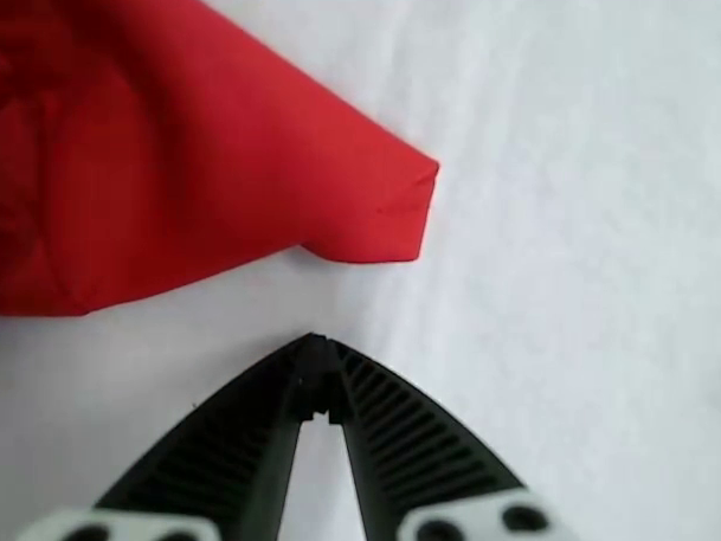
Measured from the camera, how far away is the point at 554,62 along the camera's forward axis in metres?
0.116

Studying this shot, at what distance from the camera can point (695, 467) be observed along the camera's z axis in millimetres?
133

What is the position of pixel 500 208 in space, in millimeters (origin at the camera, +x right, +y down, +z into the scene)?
(32, -14, 124)

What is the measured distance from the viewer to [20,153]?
0.374 ft

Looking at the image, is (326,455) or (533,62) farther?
(326,455)

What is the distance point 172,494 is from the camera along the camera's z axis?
0.267ft

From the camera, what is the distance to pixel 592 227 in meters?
0.124

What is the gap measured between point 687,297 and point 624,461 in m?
0.043

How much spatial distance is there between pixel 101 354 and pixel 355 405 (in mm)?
74

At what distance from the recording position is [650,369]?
0.129 m

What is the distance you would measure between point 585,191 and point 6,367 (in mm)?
152

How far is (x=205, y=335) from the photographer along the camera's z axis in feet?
0.458

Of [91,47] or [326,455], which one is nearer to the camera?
[91,47]

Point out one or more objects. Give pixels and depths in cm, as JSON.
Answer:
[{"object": "red shirt", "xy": [155, 169], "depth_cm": 11.7}]

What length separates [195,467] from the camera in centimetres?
8.7

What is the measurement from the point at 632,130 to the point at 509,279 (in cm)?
4.2

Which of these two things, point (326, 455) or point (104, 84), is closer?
point (104, 84)

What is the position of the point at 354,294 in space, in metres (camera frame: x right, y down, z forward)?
(-0.001, 0.006, 0.134)
